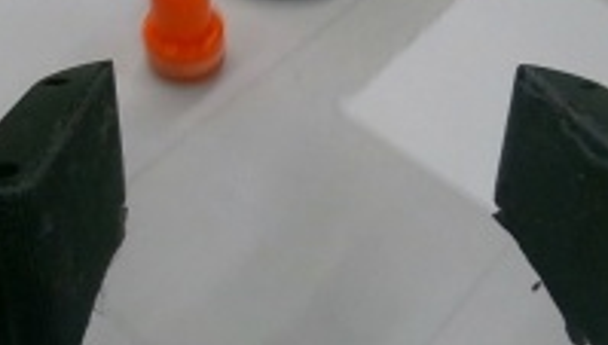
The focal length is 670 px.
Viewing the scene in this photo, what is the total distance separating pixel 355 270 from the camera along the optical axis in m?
0.18

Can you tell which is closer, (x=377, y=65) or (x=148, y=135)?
(x=148, y=135)

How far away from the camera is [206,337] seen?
164mm

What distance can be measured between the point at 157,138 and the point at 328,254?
0.205ft

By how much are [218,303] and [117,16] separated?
11.2 centimetres

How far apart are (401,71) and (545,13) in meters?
0.06

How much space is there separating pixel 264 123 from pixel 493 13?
97 mm

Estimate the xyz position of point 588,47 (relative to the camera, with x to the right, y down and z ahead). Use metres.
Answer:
(0.098, -0.043, 0.234)

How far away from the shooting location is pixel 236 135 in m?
0.20

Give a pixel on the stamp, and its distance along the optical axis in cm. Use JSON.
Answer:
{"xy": [181, 19], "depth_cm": 19.4}

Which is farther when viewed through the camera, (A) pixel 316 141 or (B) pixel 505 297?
(A) pixel 316 141

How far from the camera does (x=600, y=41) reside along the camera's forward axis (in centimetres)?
23.5

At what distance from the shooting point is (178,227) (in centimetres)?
18.2

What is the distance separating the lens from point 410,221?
0.19m

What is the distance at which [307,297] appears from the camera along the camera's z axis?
173 mm

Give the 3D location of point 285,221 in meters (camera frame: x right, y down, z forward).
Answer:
(-0.005, 0.014, 0.185)

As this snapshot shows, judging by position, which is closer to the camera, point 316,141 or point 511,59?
point 316,141

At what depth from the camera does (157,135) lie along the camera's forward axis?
0.20 meters
